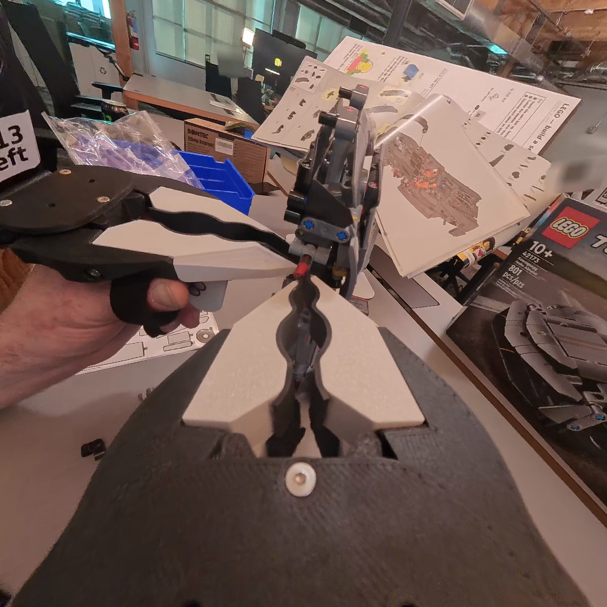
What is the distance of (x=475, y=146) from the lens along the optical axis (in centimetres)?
39.0

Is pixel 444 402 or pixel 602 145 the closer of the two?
pixel 444 402

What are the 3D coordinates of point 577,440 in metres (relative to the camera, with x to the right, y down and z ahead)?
(0.350, 0.175, 0.325)

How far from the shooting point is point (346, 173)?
0.397 feet

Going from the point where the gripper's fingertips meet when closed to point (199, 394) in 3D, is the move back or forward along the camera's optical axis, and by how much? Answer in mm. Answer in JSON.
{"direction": "back", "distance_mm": 83}

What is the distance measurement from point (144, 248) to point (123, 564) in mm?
124

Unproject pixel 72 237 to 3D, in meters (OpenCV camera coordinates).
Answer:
(-0.115, -0.033, 0.126)

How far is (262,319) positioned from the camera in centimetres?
9.9

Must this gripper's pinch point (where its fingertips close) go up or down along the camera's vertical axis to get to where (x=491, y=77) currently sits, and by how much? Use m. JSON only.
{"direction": "up", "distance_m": 0.357}

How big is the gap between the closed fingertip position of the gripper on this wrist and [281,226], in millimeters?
540

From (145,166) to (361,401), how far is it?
612 mm

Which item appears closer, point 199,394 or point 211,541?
point 211,541

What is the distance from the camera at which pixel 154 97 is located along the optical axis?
57.07 inches

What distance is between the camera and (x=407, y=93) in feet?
1.420

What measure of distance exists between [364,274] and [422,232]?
203mm

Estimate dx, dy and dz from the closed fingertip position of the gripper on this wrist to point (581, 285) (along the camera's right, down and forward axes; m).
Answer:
(0.344, -0.008, 0.163)

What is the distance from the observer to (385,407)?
0.220 feet

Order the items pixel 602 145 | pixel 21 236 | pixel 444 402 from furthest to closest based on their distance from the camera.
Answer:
1. pixel 602 145
2. pixel 21 236
3. pixel 444 402

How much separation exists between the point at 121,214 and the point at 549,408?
0.526m

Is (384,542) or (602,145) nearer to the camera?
(384,542)

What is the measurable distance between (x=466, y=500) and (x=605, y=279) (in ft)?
1.349

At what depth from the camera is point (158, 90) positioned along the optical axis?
167.6 centimetres

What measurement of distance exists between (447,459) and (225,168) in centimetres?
69.6

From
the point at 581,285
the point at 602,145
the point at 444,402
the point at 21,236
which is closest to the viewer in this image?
the point at 444,402

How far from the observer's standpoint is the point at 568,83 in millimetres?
4810

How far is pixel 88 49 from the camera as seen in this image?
3975mm

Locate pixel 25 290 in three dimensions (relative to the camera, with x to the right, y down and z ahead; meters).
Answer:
(-0.170, -0.008, 0.156)
